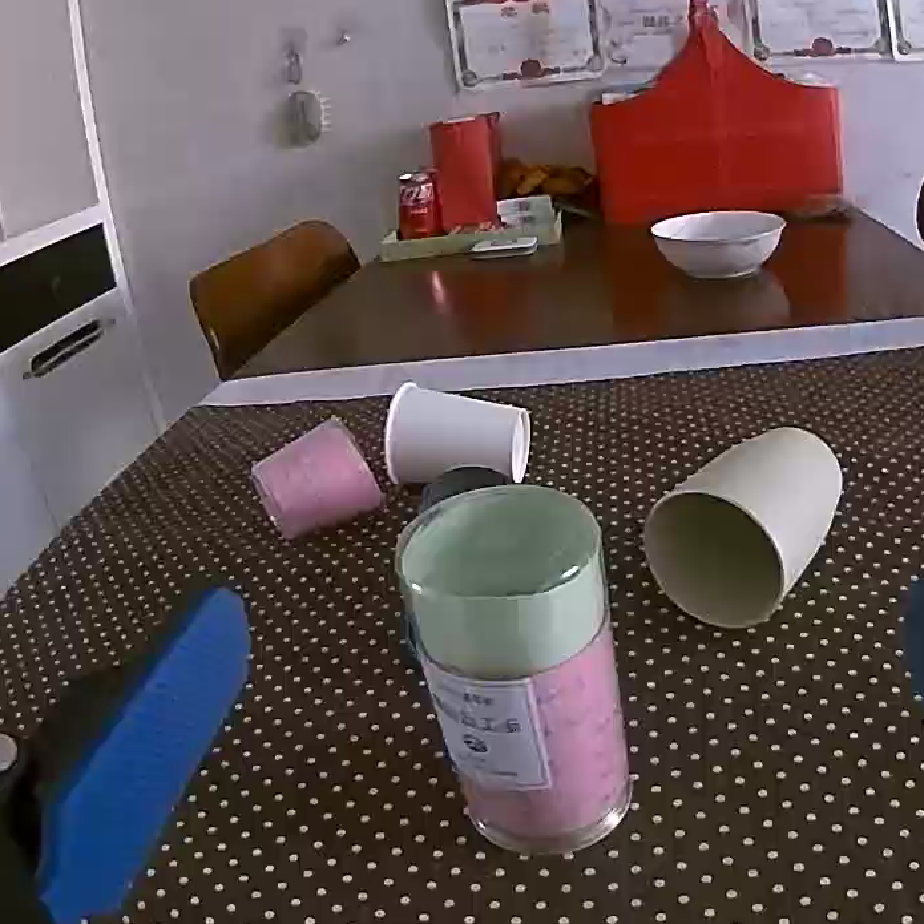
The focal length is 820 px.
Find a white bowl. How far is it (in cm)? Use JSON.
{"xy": [718, 243], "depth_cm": 96.6}
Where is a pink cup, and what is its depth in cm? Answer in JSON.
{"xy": [315, 479], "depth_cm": 51.1}
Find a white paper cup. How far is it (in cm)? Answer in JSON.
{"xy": [455, 436], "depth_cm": 54.9}
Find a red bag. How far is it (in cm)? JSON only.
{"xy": [714, 133], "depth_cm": 130.8}
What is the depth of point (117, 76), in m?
1.518
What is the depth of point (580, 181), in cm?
143.2
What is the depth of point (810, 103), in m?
1.279
